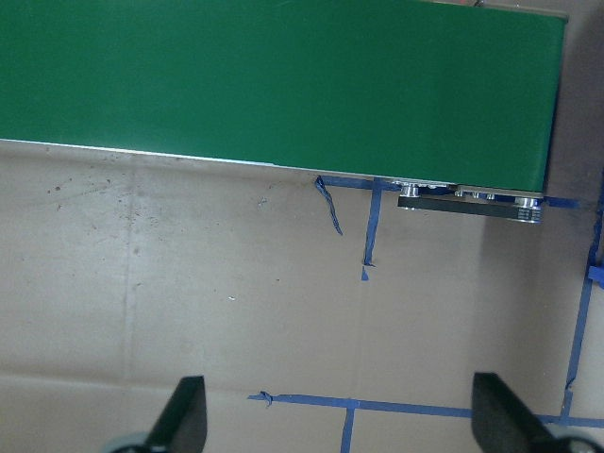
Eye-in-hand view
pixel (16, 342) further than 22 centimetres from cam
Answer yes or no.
Yes
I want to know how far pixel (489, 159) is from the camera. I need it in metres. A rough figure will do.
0.38
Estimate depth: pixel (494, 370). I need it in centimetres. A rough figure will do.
48
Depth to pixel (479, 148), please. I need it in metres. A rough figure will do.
0.38
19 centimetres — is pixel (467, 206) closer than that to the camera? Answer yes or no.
No
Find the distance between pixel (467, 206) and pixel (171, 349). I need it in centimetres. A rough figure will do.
34
